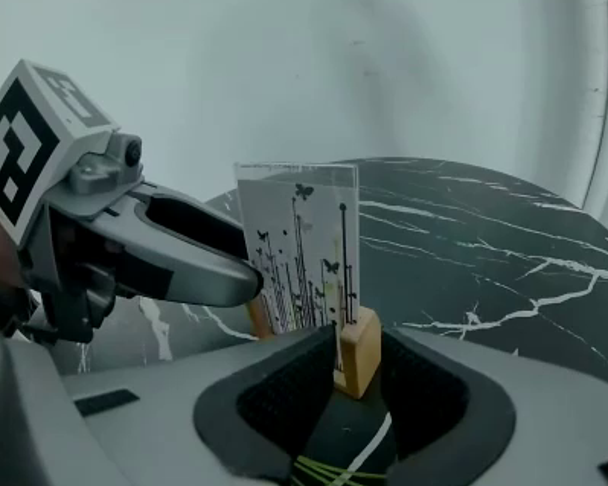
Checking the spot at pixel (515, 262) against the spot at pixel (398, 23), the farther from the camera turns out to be the spot at pixel (398, 23).
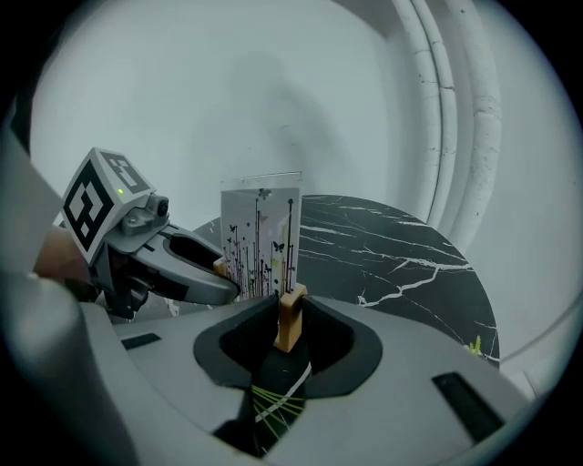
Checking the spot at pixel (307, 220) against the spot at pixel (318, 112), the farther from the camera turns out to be the spot at pixel (318, 112).
